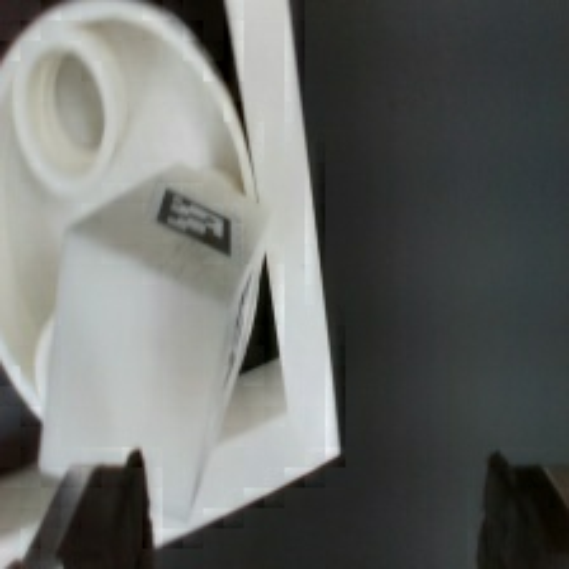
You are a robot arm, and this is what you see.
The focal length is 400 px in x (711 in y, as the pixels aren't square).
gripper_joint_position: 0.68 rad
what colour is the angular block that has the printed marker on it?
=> The block with the marker is white.
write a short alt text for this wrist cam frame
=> White parts, one with a black-and-white square-patterned marker, beside a bare dark surface, with gripper fingers at the bottom edge.
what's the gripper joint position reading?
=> The gripper joint position reads 0.68 rad.
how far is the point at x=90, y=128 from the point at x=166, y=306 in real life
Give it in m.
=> 0.092
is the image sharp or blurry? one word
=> Blurry
